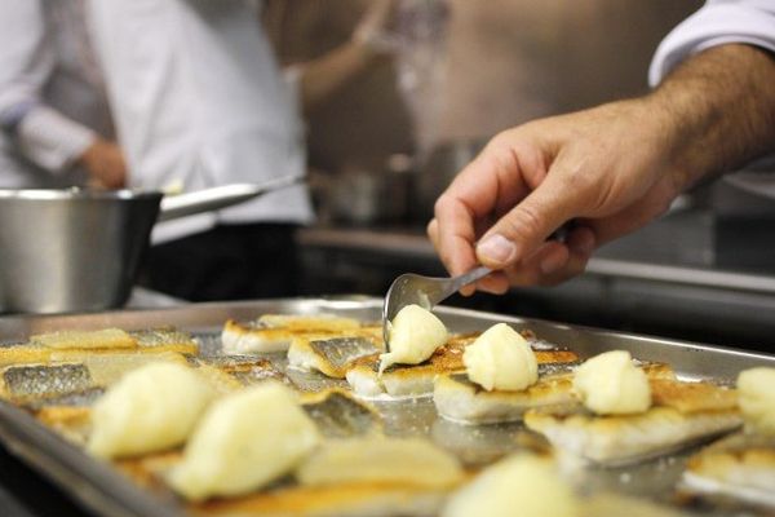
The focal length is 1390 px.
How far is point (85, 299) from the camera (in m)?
0.980
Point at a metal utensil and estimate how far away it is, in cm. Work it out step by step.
Location: (423, 292)
Opposite edges: (382, 310), (488, 268)
Apparent size = √((488 − 382)² + (310 − 268)²) = 114 px
True size ≈ 7.2 cm
Depth = focal length × true size ÷ apparent size = 1390 × 7.2 ÷ 114 = 87.8 cm
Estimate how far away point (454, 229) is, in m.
0.895
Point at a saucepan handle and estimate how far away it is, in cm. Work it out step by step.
Location: (218, 197)
Opposite edges: (159, 211), (302, 177)
Apparent size = √((302 − 159)² + (211 − 177)²) = 147 px
True size ≈ 10.9 cm
Depth = focal length × true size ÷ apparent size = 1390 × 10.9 ÷ 147 = 103.1 cm
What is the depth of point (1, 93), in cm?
148.6
